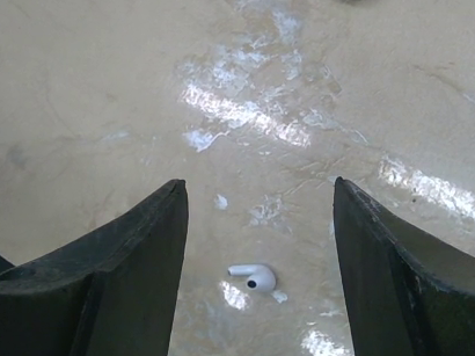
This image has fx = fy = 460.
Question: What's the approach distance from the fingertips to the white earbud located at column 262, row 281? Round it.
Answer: approximately 0.03 metres

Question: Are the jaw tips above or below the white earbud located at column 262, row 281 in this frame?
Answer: above

